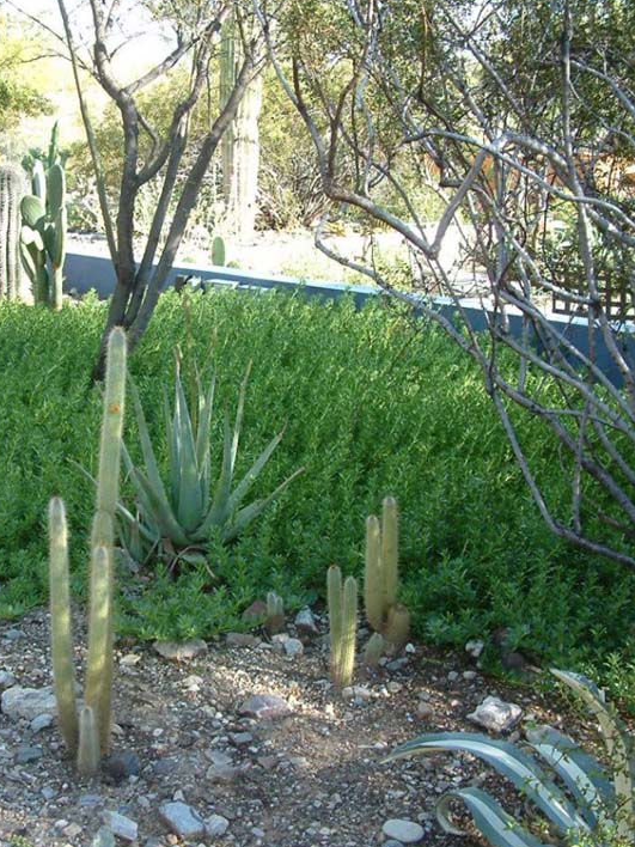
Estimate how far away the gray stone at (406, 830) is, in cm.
250.4
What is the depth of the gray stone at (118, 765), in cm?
269.3
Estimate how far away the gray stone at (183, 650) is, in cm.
322.1
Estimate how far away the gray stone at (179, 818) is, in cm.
250.2
